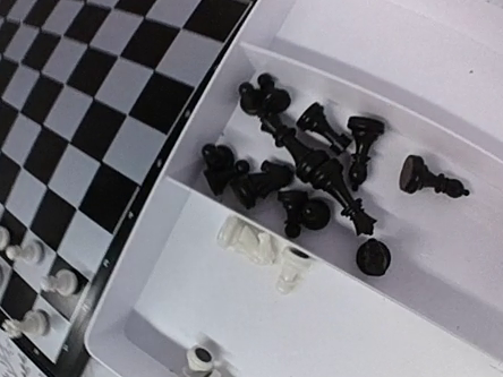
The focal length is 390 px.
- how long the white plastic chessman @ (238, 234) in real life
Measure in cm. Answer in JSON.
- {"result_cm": 3.2}
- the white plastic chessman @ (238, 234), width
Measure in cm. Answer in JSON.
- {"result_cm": 1.5}
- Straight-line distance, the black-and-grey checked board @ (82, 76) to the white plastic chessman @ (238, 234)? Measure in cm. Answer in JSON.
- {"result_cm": 15.1}
